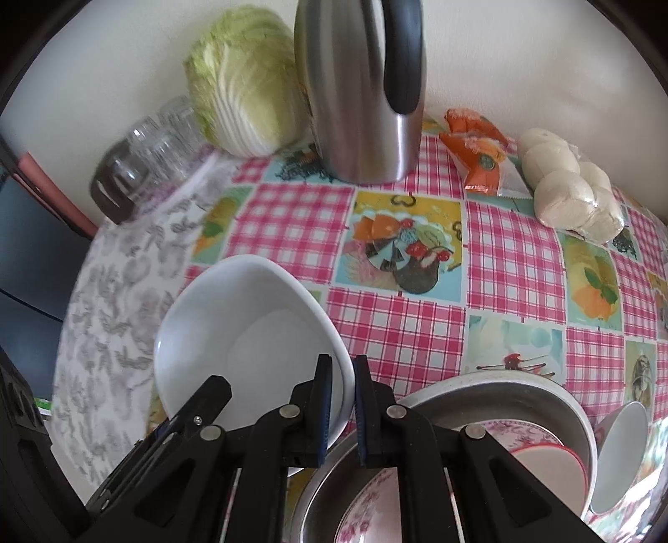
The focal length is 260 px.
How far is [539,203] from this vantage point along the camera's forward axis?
203mm

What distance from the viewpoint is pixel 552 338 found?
182 mm

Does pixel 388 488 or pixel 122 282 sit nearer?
pixel 388 488

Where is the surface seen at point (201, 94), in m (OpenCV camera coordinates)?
(-0.147, -0.214, 0.181)

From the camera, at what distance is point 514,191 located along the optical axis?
22.3cm

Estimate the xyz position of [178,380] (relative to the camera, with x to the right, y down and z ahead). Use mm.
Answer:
(-99, 53, 130)

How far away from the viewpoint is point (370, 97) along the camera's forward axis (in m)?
0.172

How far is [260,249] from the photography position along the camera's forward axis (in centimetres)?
25.2

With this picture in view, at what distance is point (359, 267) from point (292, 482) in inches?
7.87

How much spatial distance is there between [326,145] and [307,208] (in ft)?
0.240

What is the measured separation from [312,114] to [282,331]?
21.2 centimetres

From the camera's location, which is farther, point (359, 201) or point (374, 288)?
point (359, 201)

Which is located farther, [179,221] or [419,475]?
[179,221]

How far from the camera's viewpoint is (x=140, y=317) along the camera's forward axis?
0.247 m

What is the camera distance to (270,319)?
0.553 ft

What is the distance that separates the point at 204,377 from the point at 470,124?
38.6cm

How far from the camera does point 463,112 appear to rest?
9.70 inches

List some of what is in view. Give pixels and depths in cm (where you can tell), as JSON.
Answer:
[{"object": "small white bowl", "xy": [618, 451]}, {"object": "orange packet", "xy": [480, 150], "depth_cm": 21.7}, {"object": "metal basin", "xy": [480, 397], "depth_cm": 12.9}, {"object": "pink-rimmed plate", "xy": [551, 460]}]
